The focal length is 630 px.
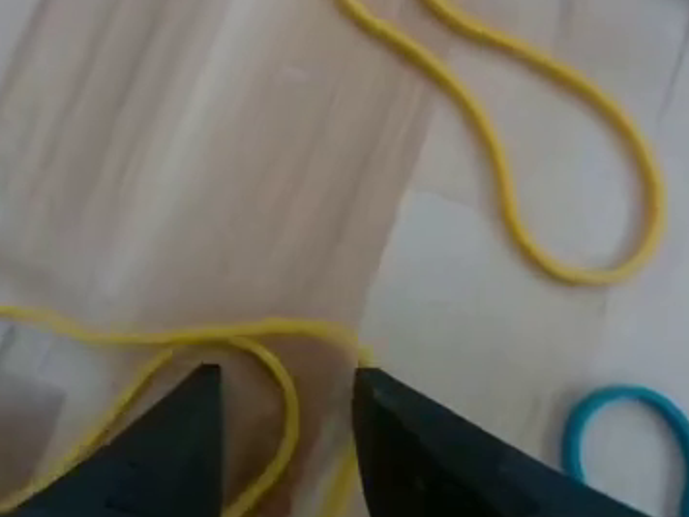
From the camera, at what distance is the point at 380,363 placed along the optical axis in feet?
0.37

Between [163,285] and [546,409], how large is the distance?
7.3 cm

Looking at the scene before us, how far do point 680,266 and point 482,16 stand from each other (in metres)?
0.06

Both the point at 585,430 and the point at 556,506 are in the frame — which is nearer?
the point at 556,506

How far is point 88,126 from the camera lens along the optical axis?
4.22 inches

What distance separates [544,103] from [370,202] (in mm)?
40

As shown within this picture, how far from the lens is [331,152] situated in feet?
0.39

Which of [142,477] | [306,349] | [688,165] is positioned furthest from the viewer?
[688,165]

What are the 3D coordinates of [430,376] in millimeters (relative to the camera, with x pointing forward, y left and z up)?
(116, -15, -21)

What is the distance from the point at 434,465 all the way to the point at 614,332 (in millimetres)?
65

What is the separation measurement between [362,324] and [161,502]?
0.06 metres

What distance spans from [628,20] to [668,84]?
1.5 centimetres

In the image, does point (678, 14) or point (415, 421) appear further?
point (678, 14)

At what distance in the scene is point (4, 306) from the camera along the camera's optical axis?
0.10 metres

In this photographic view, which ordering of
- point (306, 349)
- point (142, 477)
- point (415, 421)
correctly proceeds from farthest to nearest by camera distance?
1. point (306, 349)
2. point (415, 421)
3. point (142, 477)

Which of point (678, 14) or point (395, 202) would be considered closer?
point (395, 202)

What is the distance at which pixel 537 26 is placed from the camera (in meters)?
0.13

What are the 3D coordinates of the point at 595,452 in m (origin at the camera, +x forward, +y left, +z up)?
(0.122, -0.045, -0.036)

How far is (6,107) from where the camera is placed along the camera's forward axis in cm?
10.4

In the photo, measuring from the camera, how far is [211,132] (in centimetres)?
11.3

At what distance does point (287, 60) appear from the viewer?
118mm

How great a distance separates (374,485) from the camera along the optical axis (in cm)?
9.4

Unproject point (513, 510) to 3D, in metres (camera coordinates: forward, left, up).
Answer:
(0.063, -0.016, -0.024)
